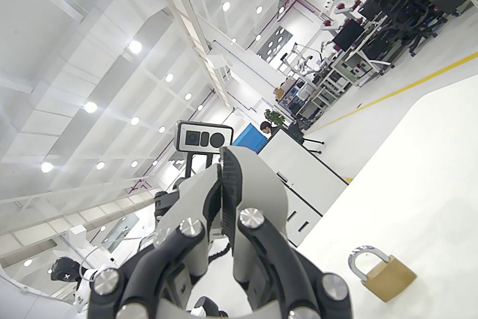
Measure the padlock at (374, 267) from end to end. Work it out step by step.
True size ≈ 6.4 cm
Edges: (353, 249), (403, 291)
Size in pixels = √((403 − 353)² + (291 − 249)²) = 65 px
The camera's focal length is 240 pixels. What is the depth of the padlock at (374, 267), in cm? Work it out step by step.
Depth = focal length × true size / size in pixels = 240 × 6.4 / 65 = 23.6 cm
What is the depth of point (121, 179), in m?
6.796
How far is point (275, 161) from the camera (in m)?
2.037
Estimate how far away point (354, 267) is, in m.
0.249
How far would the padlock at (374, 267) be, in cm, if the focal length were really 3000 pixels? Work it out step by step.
Depth = focal length × true size / size in pixels = 3000 × 6.4 / 65 = 295.4 cm
